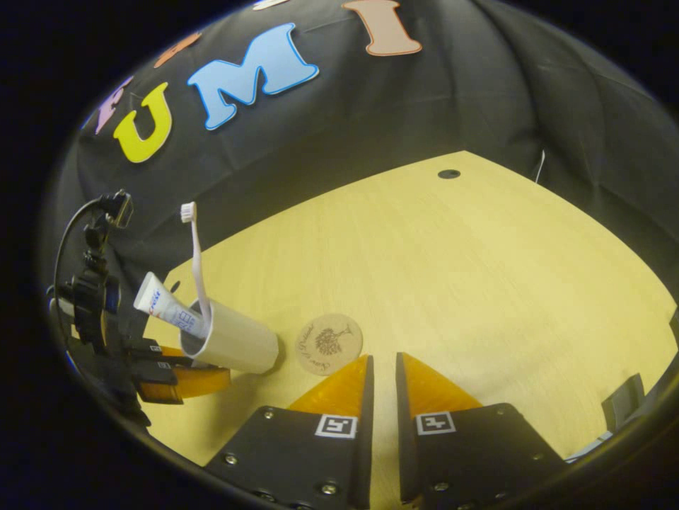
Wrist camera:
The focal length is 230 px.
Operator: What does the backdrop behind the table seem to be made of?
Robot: Black fabric
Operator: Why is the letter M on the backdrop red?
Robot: The letter M is actually blue, not red.
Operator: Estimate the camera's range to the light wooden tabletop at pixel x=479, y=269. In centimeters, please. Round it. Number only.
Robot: 25
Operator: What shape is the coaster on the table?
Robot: The coaster is round and flat.
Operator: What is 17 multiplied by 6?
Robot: 102
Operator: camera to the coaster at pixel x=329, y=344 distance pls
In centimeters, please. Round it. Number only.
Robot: 25
